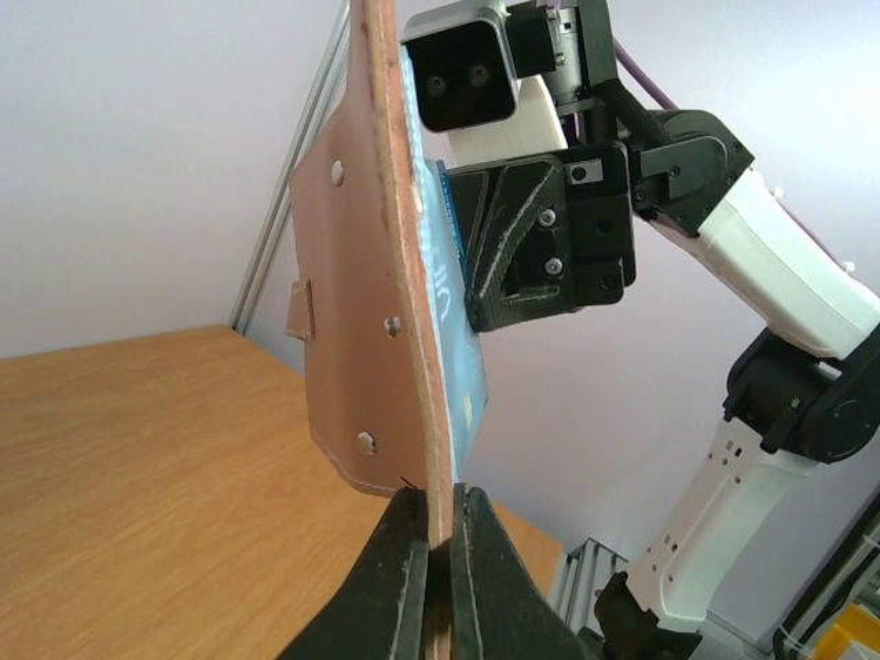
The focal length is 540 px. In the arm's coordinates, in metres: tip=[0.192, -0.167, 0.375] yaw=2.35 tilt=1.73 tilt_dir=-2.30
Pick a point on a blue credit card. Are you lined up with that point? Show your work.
Blue credit card: at (462, 360)
Spot straight below the gripper: below the image
Error right in the image: about 0.002 m
Error up in the image: about 0.062 m
Image right, in the arm's axes = (cos(yaw), sin(yaw)) = (cos(2.35), sin(2.35)) = (-0.703, 0.711)
Image up, in the arm's axes = (-sin(yaw), cos(yaw)) = (-0.711, -0.703)
Move = error right * image right + error up * image up = 0.002 * (-0.703, 0.711) + 0.062 * (-0.711, -0.703) = (-0.045, -0.042) m
Target = tip + move = (0.192, -0.167) + (-0.045, -0.042) = (0.147, -0.209) m
Length of the move = sqrt((-0.045)^2 + (-0.042)^2) = 0.062 m
Lined up (within 0.02 m)? 0.062 >= 0.02, so no
